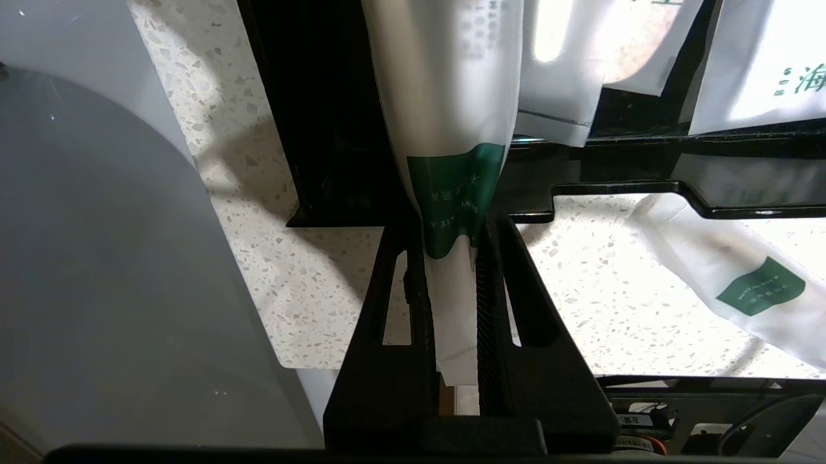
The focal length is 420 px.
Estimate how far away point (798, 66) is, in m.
0.126
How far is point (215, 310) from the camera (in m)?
1.180
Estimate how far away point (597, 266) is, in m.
0.205
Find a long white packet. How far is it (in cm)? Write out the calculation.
Pixel: (750, 282)
Edges: (714, 312), (764, 240)
Apparent span = √((764 − 714)² + (312 − 240)²) = 88 px
Physical span ≈ 4.0 cm
Distance from the camera = focal length × physical span ÷ apparent span = 420 × 4.0 ÷ 88 = 19.1 cm
